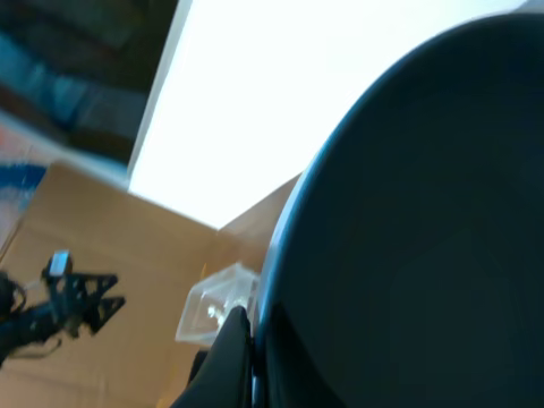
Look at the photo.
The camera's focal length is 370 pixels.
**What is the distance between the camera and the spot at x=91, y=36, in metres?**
approximately 0.723 metres

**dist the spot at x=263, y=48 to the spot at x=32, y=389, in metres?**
approximately 1.054 metres

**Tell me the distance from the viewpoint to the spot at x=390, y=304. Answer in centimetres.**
approximately 12.7 centimetres

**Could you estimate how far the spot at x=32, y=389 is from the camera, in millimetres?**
approximately 955 millimetres

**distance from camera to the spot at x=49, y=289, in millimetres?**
approximately 551 millimetres

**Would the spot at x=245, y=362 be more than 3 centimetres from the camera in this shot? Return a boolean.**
true

